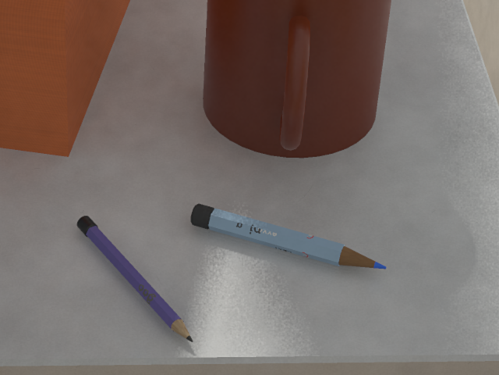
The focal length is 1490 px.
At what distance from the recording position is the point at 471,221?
0.703 m

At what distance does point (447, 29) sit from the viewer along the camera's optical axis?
833 mm

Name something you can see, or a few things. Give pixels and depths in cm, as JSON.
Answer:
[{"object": "mug", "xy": [296, 43], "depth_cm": 66.5}]

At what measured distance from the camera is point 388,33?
0.827 meters

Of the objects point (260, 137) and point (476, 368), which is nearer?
point (476, 368)

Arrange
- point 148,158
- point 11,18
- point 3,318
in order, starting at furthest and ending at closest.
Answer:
point 148,158
point 11,18
point 3,318

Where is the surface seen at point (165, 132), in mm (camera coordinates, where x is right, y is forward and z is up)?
(-42, 744, 28)

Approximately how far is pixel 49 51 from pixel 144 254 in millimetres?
104

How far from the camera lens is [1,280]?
2.143 ft

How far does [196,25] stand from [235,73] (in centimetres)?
11.4

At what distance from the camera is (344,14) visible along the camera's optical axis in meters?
0.686

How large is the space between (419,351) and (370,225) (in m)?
0.083

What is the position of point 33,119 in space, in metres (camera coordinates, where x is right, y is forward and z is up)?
(-0.104, 0.713, 0.032)

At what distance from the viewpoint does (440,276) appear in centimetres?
67.2

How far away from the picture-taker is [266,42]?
695 millimetres

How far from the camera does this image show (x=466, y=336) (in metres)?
0.643

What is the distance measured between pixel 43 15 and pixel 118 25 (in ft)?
0.451

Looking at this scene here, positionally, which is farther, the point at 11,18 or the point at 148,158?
the point at 148,158
